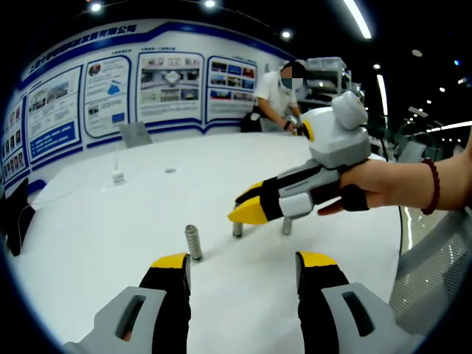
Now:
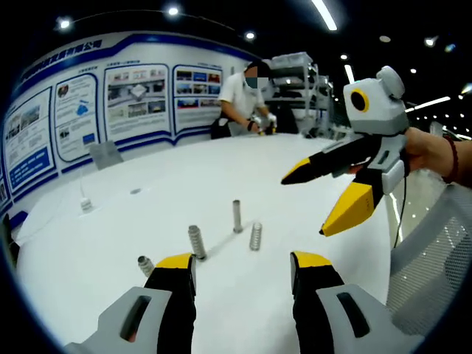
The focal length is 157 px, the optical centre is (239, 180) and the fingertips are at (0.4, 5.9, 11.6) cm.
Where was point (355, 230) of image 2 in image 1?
[368, 232]
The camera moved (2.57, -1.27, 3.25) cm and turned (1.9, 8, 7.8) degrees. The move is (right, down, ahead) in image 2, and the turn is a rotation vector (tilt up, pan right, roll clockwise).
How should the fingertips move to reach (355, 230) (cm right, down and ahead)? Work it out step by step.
Same point in image 1: (368, 232)
Lens distortion: too large to triangulate
Depth by eye ≈ 22.2 cm
Right of the camera ≈ 21.6 cm
Down from the camera ≈ 9.2 cm
Offset = (right, down, depth) - fingertips = (21.6, 9.2, 22.2) - (0.4, 5.9, 11.6) = (21.2, 3.3, 10.6) cm
Would the fingertips close on that exact spot? no
